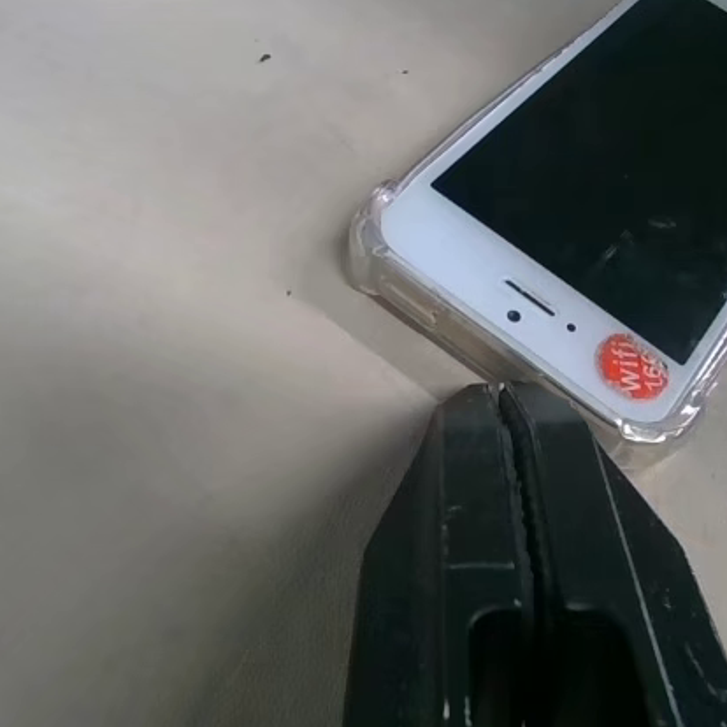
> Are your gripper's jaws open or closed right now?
Closed, or very nearly
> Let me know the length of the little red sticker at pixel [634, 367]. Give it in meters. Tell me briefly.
About 0.012m.
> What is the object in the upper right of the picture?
It is a white smartphone in a clear protective case.
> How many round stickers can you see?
Just one
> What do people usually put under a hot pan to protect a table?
A trivet or heatproof mat
